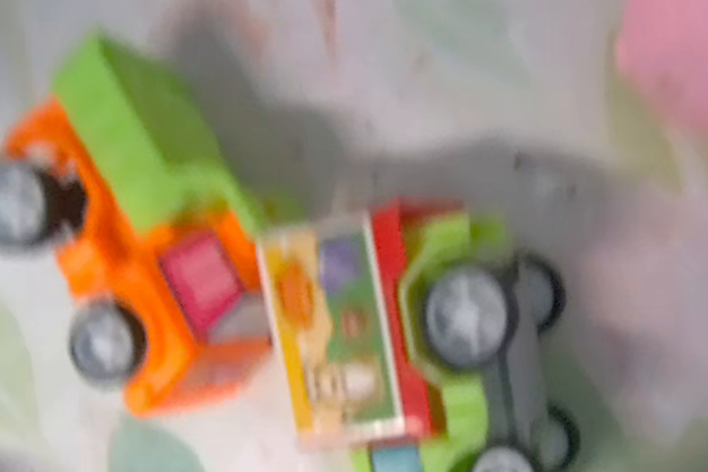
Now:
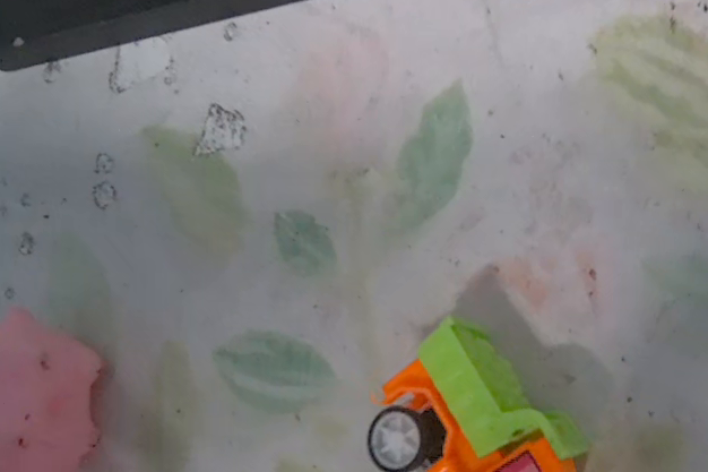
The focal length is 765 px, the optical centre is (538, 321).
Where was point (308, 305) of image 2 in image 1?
out of view
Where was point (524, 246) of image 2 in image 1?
out of view
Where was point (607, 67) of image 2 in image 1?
out of view
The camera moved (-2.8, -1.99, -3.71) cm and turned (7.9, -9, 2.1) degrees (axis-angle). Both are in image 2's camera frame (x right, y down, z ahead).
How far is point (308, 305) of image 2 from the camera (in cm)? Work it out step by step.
In image 1: out of view, so can't triangulate
Depth by eye: about 19.7 cm
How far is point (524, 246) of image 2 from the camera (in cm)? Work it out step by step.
In image 1: out of view, so can't triangulate
Depth by eye: about 18.1 cm
